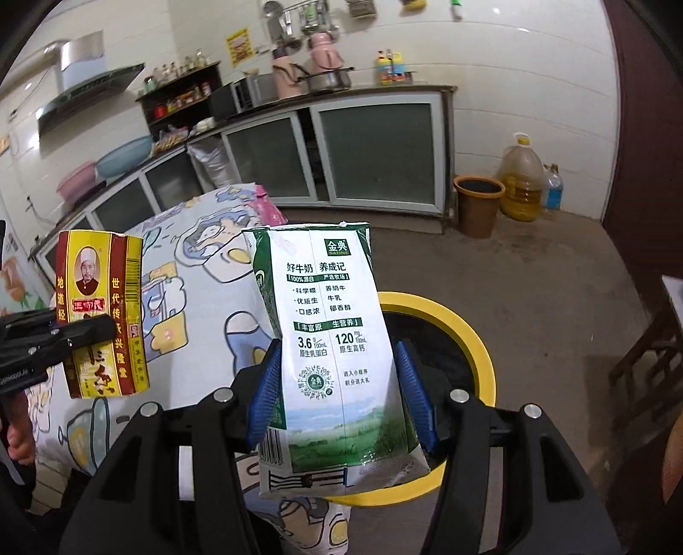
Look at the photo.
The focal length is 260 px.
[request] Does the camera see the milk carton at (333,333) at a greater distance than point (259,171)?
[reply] Nope.
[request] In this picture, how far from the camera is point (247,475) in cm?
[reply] 17.7 centimeters.
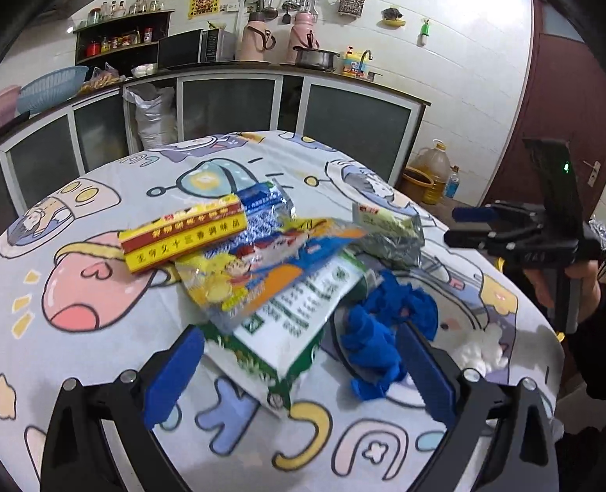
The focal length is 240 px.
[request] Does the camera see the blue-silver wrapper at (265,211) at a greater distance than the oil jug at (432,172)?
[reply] Nope.
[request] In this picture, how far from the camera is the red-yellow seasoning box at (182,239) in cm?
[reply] 19.2 centimeters.
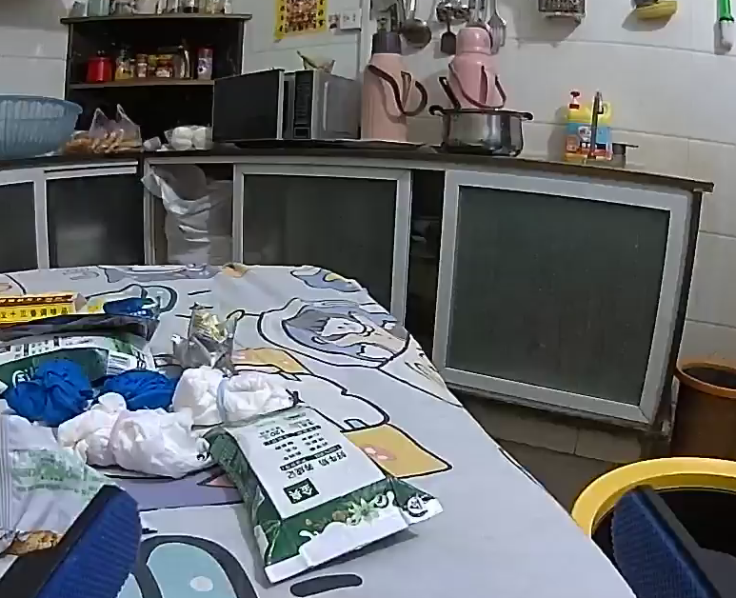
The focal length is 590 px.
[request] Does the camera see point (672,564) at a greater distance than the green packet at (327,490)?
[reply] Nope.
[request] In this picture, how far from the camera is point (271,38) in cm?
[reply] 230.0 centimeters.
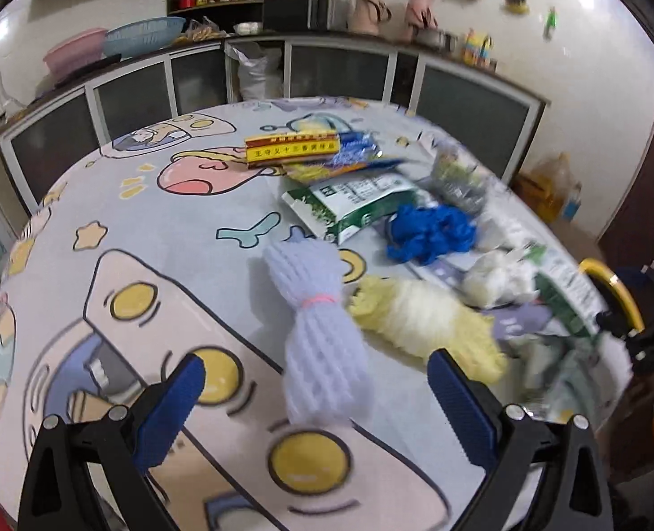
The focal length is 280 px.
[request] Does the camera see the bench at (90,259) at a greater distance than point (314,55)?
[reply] Nope.
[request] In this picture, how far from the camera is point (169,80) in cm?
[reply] 104.6 centimeters.
